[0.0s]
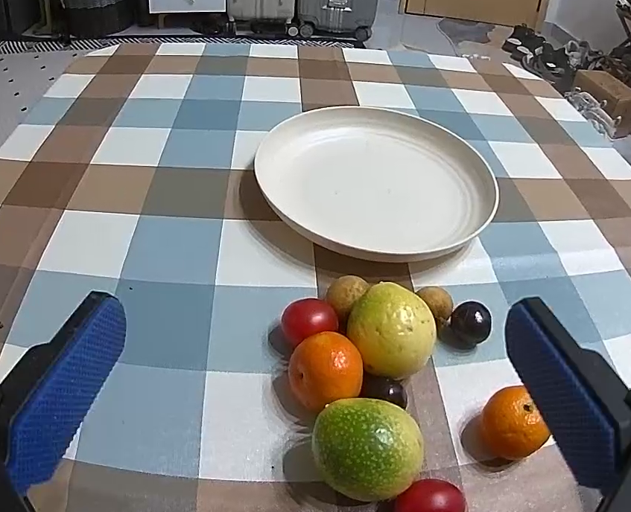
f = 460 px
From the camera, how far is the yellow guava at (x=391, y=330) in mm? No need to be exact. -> 230
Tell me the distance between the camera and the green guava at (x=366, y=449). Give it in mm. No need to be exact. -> 181
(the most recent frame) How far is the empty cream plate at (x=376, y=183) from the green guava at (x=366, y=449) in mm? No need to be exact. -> 248
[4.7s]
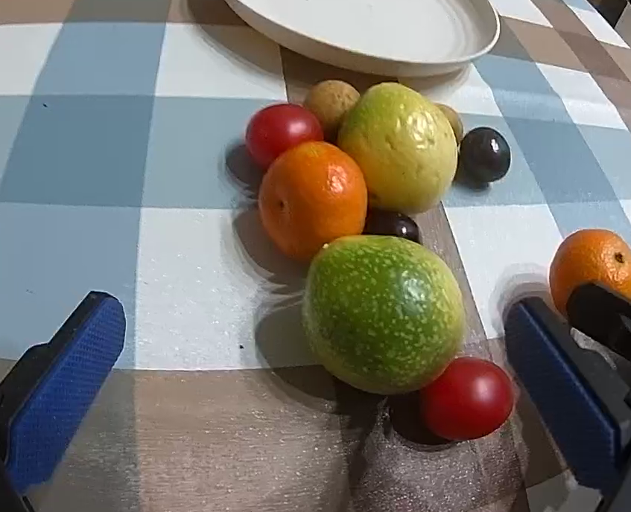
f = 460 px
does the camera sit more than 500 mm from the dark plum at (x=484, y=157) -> No
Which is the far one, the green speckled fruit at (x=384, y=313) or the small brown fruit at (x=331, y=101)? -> small brown fruit
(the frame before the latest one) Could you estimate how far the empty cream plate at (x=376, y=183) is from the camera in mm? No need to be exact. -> 381
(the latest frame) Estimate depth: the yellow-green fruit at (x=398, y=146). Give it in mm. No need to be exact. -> 159
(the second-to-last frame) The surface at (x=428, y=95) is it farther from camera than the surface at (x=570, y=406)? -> Yes
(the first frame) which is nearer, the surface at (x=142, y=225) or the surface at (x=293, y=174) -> surface at (x=142, y=225)
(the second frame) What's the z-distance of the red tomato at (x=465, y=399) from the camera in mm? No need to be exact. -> 134
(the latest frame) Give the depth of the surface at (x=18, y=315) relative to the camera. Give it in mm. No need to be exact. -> 139
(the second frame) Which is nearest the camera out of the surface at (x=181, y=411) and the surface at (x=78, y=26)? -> surface at (x=181, y=411)
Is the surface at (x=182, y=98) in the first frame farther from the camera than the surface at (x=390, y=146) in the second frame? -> Yes
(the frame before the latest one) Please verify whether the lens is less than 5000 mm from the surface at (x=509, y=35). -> Yes
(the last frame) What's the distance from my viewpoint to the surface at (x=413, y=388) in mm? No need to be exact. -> 133
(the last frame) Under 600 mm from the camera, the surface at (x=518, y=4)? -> Yes
